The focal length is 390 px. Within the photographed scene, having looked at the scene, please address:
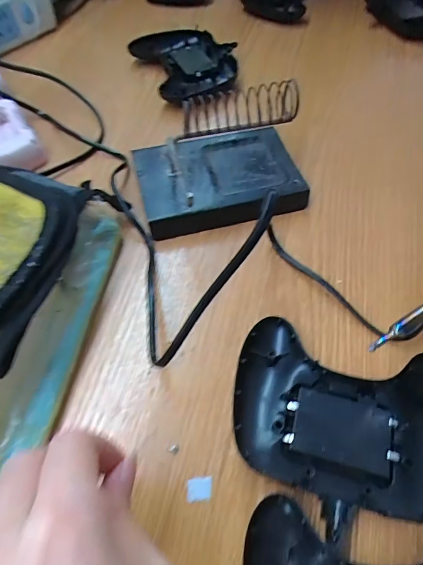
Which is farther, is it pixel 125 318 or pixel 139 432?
pixel 125 318

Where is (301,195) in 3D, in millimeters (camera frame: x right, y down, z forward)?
(70, -67, 302)

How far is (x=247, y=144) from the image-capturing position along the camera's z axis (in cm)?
33.5

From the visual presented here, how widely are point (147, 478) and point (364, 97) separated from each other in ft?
1.758

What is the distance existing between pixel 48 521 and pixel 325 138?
352 millimetres

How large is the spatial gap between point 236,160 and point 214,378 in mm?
181

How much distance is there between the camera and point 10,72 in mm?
389

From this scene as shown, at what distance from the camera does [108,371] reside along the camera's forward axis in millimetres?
245

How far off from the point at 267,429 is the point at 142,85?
36.4 centimetres

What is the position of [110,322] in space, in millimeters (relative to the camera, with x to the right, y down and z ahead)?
(-67, 27, 261)

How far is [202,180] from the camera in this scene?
1.009 ft

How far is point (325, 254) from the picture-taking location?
0.945ft

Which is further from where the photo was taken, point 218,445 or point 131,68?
point 131,68

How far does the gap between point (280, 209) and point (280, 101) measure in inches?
3.24

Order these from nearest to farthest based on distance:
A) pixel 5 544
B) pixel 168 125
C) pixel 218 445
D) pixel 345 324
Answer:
1. pixel 5 544
2. pixel 218 445
3. pixel 345 324
4. pixel 168 125

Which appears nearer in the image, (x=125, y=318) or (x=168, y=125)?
(x=125, y=318)

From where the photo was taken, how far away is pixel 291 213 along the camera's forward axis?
0.313 meters

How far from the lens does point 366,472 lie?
0.651 ft

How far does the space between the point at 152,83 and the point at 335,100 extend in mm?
275

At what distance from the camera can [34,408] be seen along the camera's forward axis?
0.218m

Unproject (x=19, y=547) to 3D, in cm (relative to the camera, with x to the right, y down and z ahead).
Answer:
(-5.0, 6.9, 10.1)

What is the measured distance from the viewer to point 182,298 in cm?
27.2

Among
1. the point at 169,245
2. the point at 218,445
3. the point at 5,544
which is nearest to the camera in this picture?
the point at 5,544
